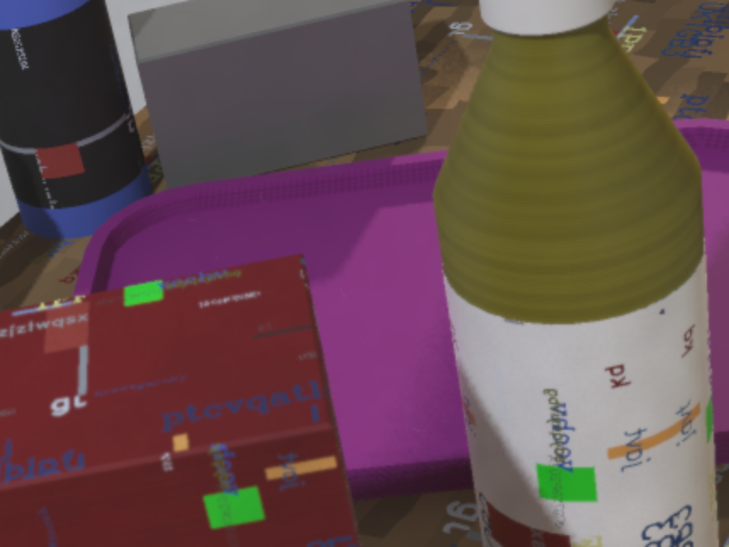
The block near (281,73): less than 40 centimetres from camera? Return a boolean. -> false
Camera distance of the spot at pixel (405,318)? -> about 60.7 centimetres
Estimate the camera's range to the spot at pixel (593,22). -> about 37.7 centimetres
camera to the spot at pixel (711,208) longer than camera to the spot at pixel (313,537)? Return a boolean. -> true
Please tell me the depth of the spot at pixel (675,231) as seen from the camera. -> about 39.1 centimetres
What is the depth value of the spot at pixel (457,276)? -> about 40.6 centimetres
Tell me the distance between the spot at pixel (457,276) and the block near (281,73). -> about 30.5 centimetres
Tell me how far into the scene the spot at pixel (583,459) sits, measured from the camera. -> about 41.6 centimetres
